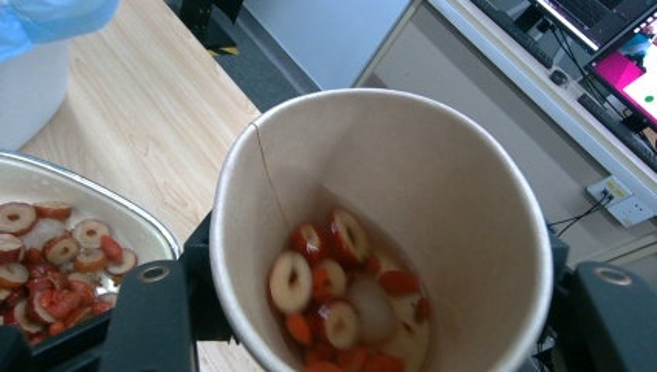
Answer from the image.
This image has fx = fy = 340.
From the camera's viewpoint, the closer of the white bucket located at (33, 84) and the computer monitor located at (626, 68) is the white bucket.
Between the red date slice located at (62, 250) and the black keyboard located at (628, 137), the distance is 1582 mm.
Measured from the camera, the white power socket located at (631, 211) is 1088 mm away.
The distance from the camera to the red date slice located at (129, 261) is 195 mm.
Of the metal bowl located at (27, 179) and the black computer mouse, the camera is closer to the metal bowl.
